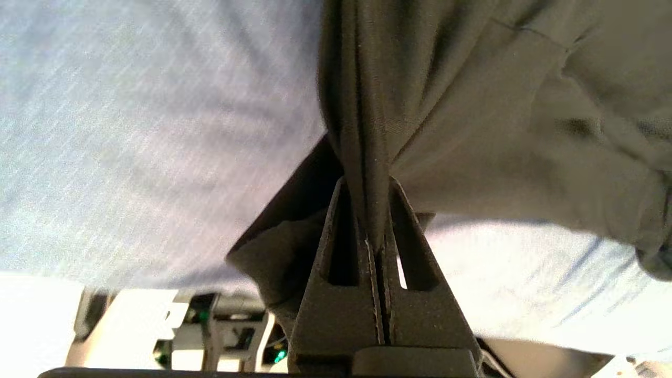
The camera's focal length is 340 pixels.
What is the distance between the camera and the spot at column 242, row 80? In centimeters, please. A rough figure will do. Leave out the unit.
16
how about the spot at column 172, row 48, is it farther than 8.6 centimeters from the camera
Yes
From this vantage point, how far off is the spot at column 172, row 146? In centimeters, please. A rough figure will do. Leave out the unit.
17
